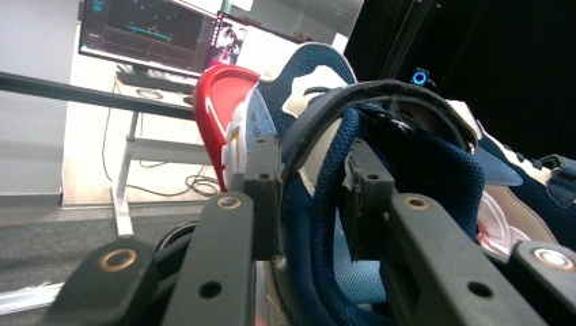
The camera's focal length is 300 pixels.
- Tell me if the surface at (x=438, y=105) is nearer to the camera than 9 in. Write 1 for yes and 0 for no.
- 1
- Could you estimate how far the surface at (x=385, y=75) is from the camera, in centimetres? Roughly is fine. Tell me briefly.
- The surface at (x=385, y=75) is at a depth of 143 cm.
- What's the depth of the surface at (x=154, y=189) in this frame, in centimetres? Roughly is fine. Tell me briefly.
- Looking through the camera, the surface at (x=154, y=189) is about 193 cm away.
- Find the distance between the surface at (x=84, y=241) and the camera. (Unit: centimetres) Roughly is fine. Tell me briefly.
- The surface at (x=84, y=241) lies at roughly 136 cm from the camera.
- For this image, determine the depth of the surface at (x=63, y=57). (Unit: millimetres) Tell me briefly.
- Seen from the camera, the surface at (x=63, y=57) lies at a depth of 1214 mm.
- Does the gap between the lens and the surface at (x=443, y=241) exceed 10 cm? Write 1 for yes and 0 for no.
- 0
